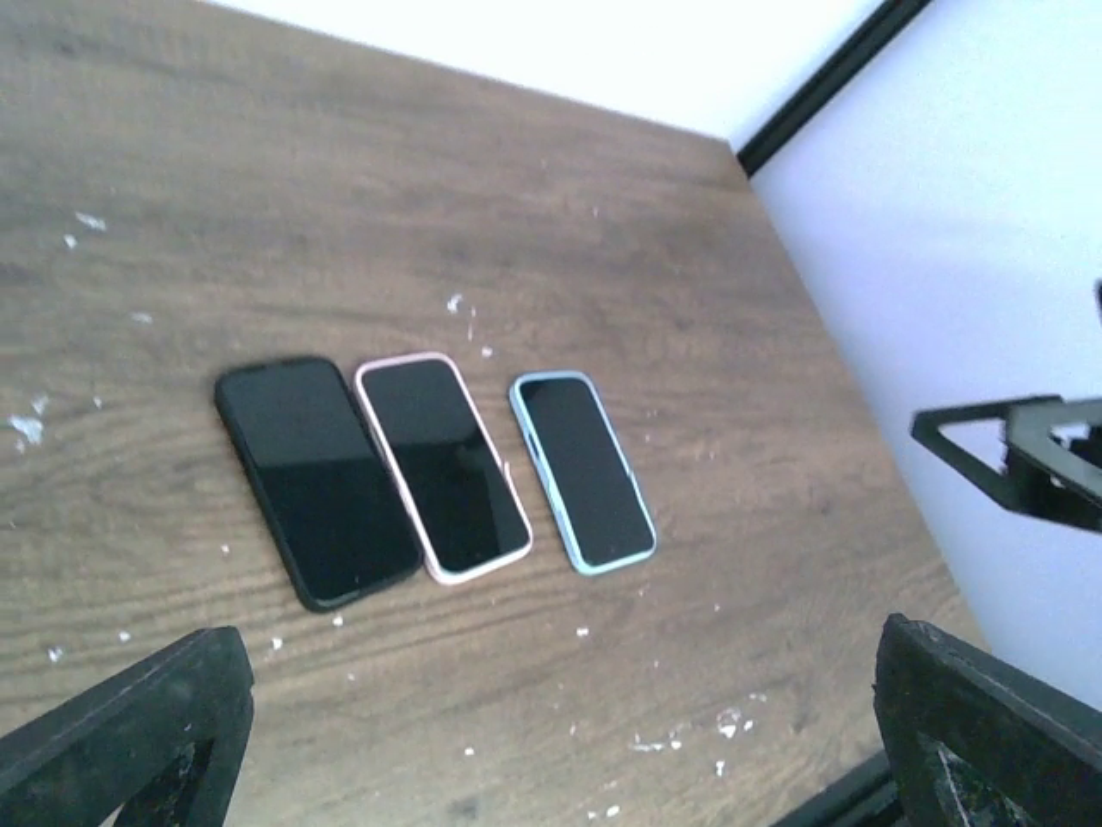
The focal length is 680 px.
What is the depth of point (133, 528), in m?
0.337
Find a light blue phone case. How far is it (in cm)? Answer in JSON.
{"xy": [579, 564], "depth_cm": 46.0}
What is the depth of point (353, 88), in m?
0.573
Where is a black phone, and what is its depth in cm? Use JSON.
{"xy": [319, 478], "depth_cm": 38.8}
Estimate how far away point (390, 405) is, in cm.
43.4
